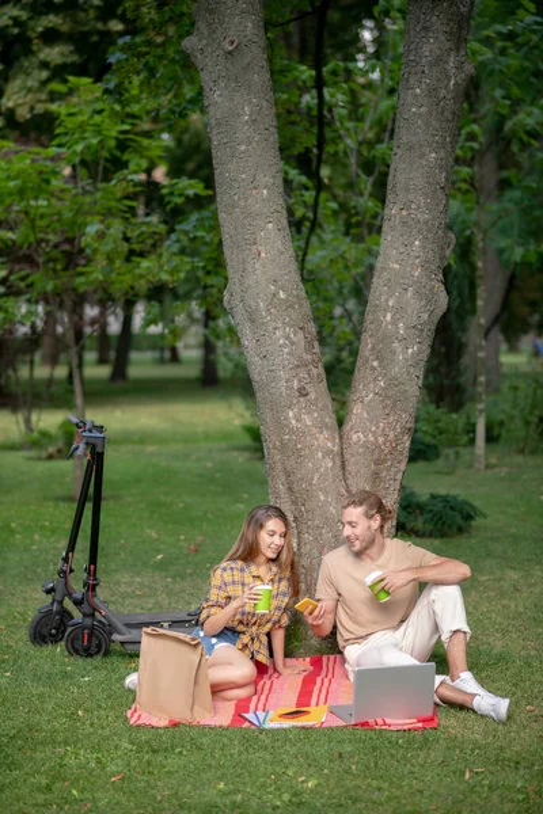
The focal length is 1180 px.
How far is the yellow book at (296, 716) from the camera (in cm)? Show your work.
Endpoints: (267, 718), (326, 715)
Actual size ≈ 28.4 cm
Size in the image = √((326 − 267)² + (718 − 715)²) = 59 px
Distance = focal length × actual size ÷ size in the image = 1180 × 28.4 ÷ 59 = 568.0 cm
